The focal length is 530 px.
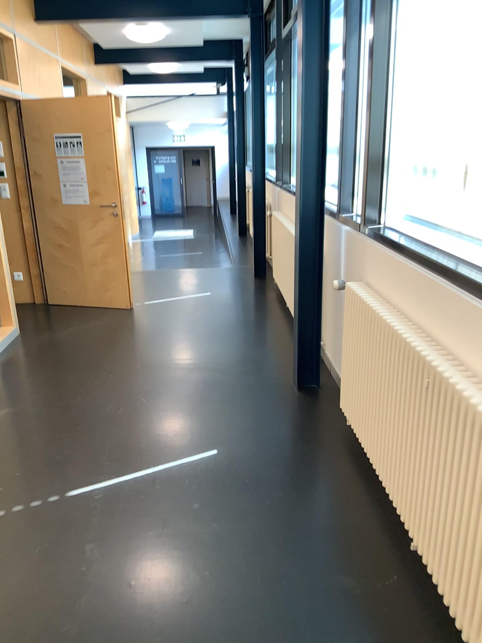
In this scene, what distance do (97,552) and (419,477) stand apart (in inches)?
50.8

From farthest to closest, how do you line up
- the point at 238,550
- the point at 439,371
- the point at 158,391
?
the point at 158,391 > the point at 238,550 > the point at 439,371

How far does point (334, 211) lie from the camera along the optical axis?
3.16 m

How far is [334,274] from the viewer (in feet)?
11.7

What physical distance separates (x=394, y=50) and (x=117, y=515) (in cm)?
258

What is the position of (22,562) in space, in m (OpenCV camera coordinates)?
(-0.85, 0.97, 2.09)

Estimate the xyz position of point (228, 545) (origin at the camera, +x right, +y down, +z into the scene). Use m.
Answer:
(-0.05, 0.94, 2.17)

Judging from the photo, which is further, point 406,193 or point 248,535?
point 406,193

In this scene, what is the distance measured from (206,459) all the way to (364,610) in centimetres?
114

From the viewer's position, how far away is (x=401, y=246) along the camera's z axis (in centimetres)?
231

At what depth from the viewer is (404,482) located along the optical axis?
6.83ft

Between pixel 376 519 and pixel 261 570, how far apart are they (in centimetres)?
57

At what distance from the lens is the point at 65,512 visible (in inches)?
93.9

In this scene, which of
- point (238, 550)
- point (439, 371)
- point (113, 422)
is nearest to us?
point (439, 371)

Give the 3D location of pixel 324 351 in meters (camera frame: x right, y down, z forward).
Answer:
(0.63, 0.28, 3.99)

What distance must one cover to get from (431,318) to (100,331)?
11.0 feet

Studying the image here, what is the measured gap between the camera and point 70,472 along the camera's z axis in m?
2.68

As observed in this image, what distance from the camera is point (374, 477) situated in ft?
8.46

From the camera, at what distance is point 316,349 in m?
3.83

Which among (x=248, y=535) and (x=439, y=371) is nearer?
(x=439, y=371)

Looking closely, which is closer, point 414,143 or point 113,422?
point 414,143

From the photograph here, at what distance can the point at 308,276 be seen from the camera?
3898 millimetres

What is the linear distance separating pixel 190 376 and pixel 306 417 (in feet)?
3.12
